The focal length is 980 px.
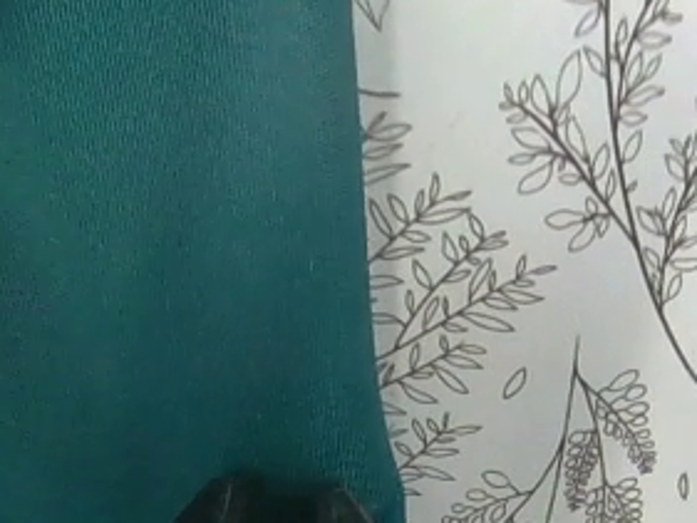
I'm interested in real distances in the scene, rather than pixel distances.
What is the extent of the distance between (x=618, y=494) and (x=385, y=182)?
0.222ft

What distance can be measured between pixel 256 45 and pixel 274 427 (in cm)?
5.4

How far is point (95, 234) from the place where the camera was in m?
0.134

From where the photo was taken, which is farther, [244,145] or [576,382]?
[576,382]

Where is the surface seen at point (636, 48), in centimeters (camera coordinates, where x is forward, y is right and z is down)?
(14.2, 4.0, -2.9)

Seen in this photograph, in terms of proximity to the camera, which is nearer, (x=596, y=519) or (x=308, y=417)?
(x=308, y=417)

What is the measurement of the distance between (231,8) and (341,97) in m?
0.018

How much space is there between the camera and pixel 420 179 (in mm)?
144

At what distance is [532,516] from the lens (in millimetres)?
163

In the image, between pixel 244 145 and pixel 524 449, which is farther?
pixel 524 449

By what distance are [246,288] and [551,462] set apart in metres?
0.060

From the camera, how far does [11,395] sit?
138mm

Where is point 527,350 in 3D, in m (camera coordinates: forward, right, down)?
(0.153, 0.028, 0.014)

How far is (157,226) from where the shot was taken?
13.5cm

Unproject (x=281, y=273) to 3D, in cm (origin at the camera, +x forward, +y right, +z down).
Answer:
(13.8, -1.0, 0.2)

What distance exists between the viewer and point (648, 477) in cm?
16.3

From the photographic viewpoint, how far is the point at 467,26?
0.138 meters

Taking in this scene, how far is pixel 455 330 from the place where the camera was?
151 mm

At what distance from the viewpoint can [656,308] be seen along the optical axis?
154 mm

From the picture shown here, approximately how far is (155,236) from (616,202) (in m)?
0.068

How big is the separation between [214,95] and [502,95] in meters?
0.041
